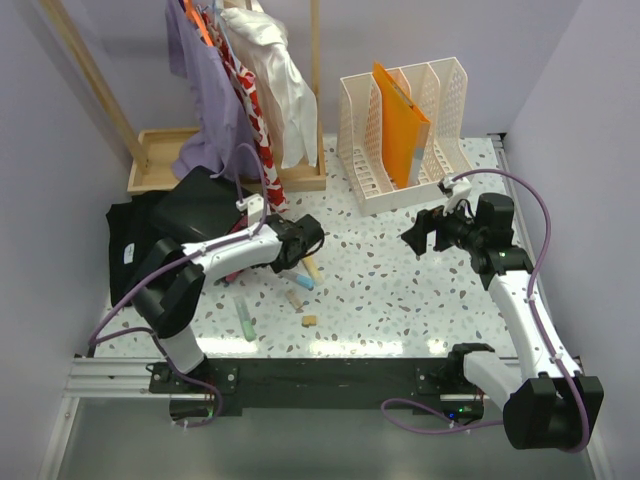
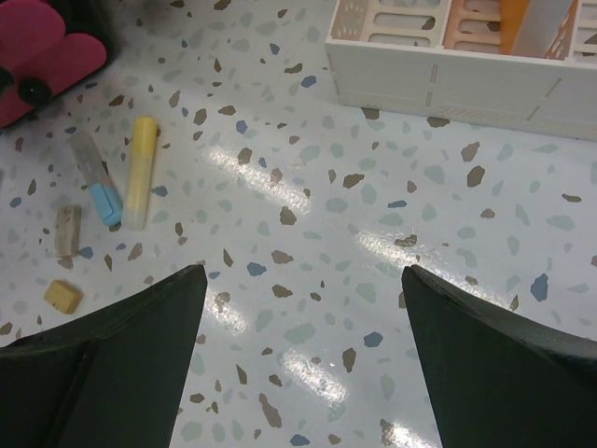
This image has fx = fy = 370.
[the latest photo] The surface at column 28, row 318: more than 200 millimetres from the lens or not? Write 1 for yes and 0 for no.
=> 1
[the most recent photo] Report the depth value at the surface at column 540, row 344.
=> Along the camera's viewing axis, the surface at column 540, row 344 is 69 millimetres out.
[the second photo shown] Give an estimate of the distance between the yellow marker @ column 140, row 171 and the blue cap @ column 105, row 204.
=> Measured point to point, the yellow marker @ column 140, row 171 and the blue cap @ column 105, row 204 are 49 millimetres apart.
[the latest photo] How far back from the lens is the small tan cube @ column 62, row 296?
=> Along the camera's viewing axis, the small tan cube @ column 62, row 296 is 365 millimetres out.
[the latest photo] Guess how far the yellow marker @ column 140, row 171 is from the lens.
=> The yellow marker @ column 140, row 171 sits 372 millimetres from the camera.
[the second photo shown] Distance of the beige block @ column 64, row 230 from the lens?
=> The camera is separated from the beige block @ column 64, row 230 by 381 millimetres.
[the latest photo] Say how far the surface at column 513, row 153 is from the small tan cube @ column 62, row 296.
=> The actual distance between the surface at column 513, row 153 and the small tan cube @ column 62, row 296 is close to 446 millimetres.
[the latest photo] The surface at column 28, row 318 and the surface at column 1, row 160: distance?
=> From the surface at column 28, row 318 to the surface at column 1, row 160 it is 198 millimetres.
